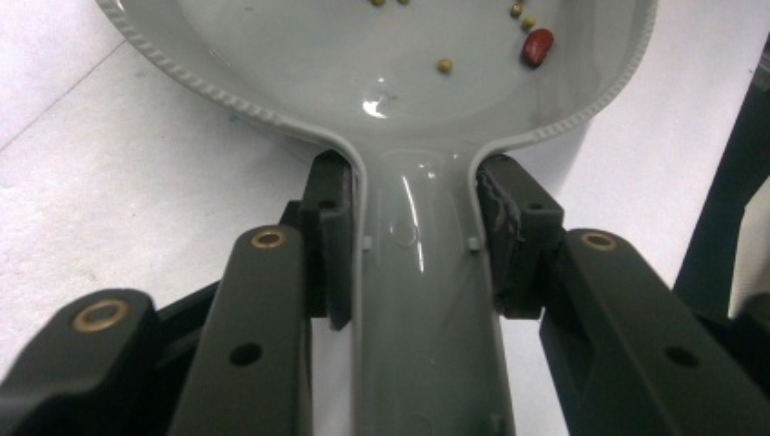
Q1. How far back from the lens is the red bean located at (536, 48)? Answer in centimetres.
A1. 14.0 centimeters

